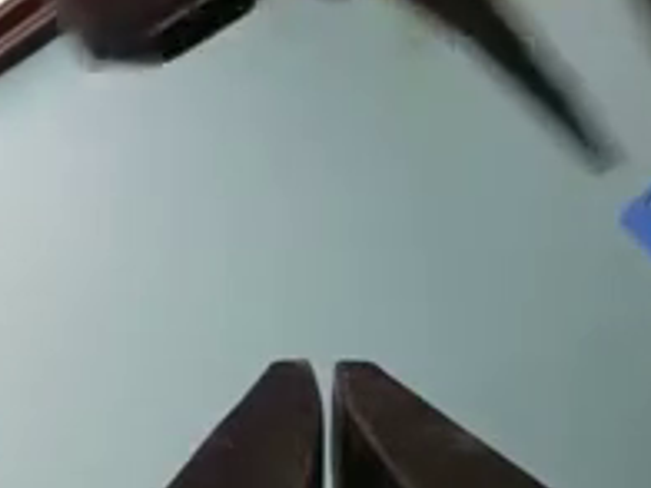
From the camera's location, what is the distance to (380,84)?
519 millimetres

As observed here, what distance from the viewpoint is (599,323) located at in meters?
0.380

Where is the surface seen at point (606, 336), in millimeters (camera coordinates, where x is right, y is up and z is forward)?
(94, -31, 376)

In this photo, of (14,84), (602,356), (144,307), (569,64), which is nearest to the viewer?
(602,356)

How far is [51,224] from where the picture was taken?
61.2 centimetres

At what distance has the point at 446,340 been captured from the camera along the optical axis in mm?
411

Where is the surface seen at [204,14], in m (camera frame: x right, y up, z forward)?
(-0.031, 0.057, 0.267)

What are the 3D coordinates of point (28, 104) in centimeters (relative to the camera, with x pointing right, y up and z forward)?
(-20.2, 9.4, 71.0)

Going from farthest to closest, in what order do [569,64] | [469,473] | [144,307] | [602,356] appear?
[144,307] > [569,64] > [602,356] > [469,473]

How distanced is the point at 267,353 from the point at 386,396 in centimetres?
36.6

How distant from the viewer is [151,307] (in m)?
0.522

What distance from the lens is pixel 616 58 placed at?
44.6 cm

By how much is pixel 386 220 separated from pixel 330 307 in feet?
0.147

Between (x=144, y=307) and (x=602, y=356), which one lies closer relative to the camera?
(x=602, y=356)

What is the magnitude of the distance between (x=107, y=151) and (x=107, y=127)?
2.1 centimetres

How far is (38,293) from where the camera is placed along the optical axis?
1.909ft

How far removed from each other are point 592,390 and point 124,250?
0.909 ft

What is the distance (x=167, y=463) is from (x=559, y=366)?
174 millimetres

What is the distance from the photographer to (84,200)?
60.7 centimetres

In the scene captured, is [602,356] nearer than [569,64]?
Yes

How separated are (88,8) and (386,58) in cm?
32.3

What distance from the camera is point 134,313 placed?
1.723 feet
